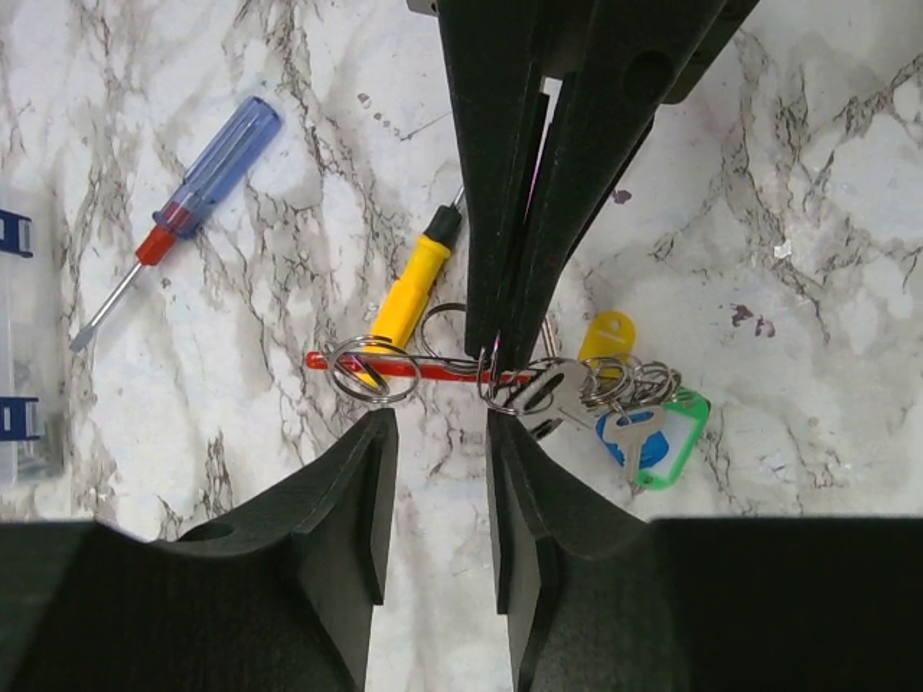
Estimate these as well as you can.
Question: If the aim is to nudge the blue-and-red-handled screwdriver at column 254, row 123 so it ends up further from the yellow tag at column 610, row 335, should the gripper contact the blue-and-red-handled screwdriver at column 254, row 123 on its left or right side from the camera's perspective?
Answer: right

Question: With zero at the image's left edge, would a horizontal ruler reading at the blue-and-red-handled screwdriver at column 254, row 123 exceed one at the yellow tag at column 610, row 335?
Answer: no

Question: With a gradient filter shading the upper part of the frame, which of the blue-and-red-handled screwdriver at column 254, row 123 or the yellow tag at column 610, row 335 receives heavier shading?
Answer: the blue-and-red-handled screwdriver

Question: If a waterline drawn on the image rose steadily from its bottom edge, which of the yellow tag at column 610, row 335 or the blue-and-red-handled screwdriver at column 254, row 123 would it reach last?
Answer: the blue-and-red-handled screwdriver

